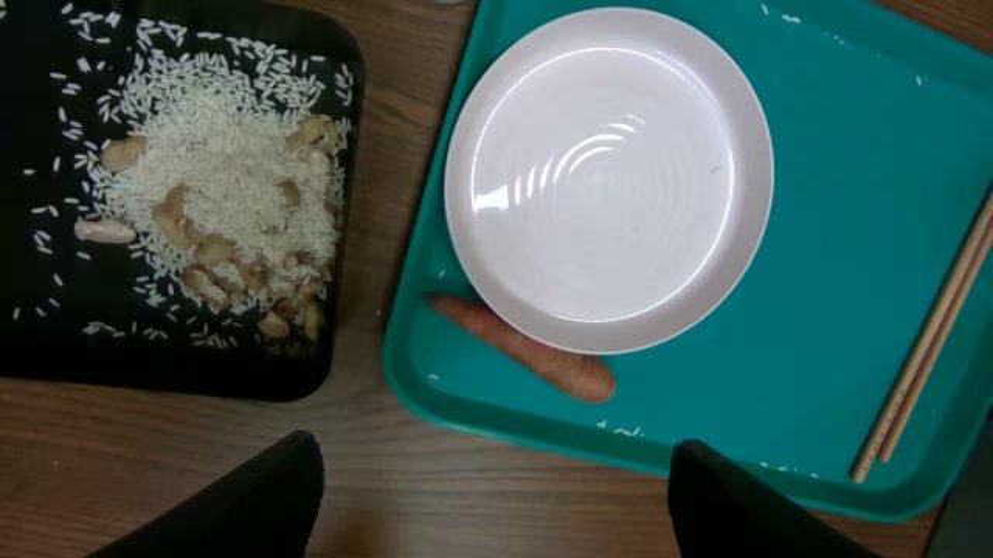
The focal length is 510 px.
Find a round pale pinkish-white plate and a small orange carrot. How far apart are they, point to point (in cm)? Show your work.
Round pale pinkish-white plate: pixel (610, 177), depth ≈ 28.9 cm
Small orange carrot: pixel (528, 349), depth ≈ 28.6 cm
Difference across the image ≈ 10.9 cm
Depth difference = 28.9 - 28.6 = 0.3 cm
Total distance = sqrt(difference across the image^2 + depth difference^2) = sqrt(10.9^2 + 0.3^2) = 10.9 cm
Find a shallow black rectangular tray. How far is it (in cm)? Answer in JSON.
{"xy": [45, 335], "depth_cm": 26.8}
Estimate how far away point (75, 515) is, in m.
0.29
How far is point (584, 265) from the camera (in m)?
0.30
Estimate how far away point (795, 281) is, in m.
0.32
